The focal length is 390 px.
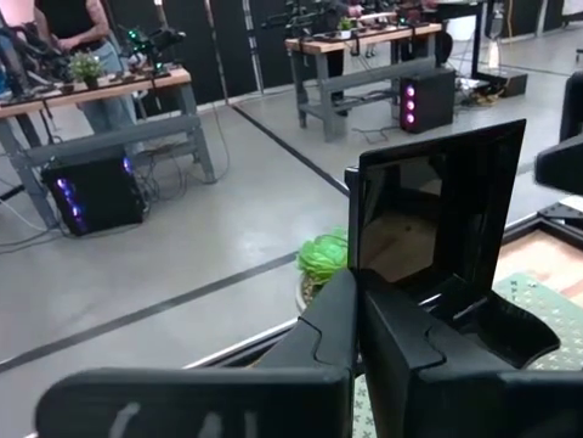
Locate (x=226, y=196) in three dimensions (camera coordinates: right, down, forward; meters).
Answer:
(-0.470, -0.164, 2.936)

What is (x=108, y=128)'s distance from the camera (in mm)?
2870

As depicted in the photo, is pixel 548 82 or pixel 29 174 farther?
pixel 548 82

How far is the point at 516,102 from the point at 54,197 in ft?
13.743

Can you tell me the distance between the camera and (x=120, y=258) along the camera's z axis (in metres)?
2.425

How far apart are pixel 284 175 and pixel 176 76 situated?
102.4cm

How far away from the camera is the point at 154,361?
1.672m

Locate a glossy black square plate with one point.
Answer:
(434,209)

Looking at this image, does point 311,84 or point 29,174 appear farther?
point 311,84

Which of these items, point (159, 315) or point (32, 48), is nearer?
point (159, 315)

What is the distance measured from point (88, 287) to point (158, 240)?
0.485 m

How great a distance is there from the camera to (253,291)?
6.459ft

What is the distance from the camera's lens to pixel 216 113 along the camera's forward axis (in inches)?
191.51

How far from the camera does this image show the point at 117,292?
213.1 cm

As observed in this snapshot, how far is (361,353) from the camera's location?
0.298 feet

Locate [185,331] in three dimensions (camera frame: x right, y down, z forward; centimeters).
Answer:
(-47.3, 50.4, 179.9)

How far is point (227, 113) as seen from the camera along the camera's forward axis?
4.818 meters

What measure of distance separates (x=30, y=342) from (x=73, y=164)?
111.5cm
